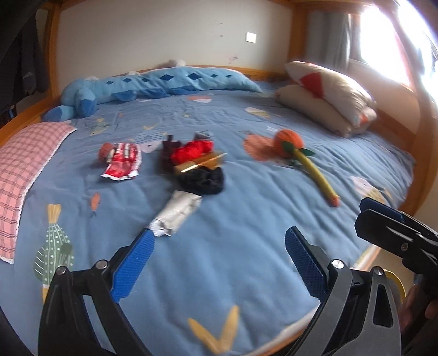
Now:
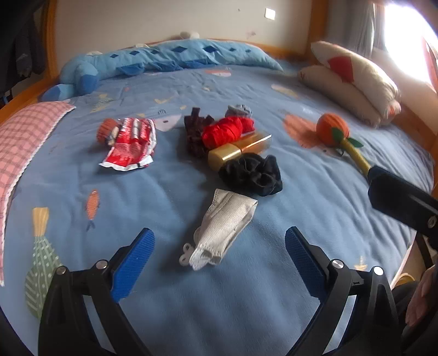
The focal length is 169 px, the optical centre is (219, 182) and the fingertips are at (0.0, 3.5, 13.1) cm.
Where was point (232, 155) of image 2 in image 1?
[190, 169]
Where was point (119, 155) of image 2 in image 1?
[114, 170]
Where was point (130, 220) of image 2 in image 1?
[120, 210]
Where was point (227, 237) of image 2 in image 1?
[177, 218]
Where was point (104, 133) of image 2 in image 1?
[103, 153]
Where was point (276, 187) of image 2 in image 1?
[216, 188]
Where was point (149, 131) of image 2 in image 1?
[136, 153]
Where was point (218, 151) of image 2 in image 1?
[180, 166]
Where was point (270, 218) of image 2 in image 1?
[211, 209]
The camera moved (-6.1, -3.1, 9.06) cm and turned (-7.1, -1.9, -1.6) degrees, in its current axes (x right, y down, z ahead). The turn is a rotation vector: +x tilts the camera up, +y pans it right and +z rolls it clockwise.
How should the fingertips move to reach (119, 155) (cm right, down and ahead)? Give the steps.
In image 1: (114, 170)
Lens distortion: too large to triangulate
Depth ≈ 22.8 cm
Right of the camera ≈ -15.7 cm
Down from the camera ≈ -4.2 cm
From the fingertips = (right, down, depth) − fingertips = (-15.7, -4.2, 22.8) − (0.0, 3.5, 13.1) = (-15.7, -7.7, 9.7) cm
Is that point where the fingertips would close? no
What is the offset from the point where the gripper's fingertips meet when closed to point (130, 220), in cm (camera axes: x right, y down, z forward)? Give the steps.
In image 1: (120, 210)
Lens distortion: large, but it has little effect on this depth
Without the rotation = (120, 210) rotated by (7.1, 1.9, 1.6) degrees = (128, 186)
Parallax in y = 186 − 220 = -34 px
Pixels from centre = 186 − 182 = 4 px
Depth = (focal length × move down − pixels from centre × move ahead) ÷ parallax = (169 × (-3.1) − 4 × 9.06) ÷ (-34) = (-523.9 − 36.24) ÷ (-34) = -560.14 ÷ (-34) = 16.5 cm
Right of the camera ≈ -9.9 cm
Down from the camera ≈ 4.1 cm
From the fingertips = (right, down, depth) − fingertips = (-9.9, 4.1, 16.5) − (0.0, 3.5, 13.1) = (-9.9, 0.6, 3.4) cm
Is that point where the fingertips would close? no
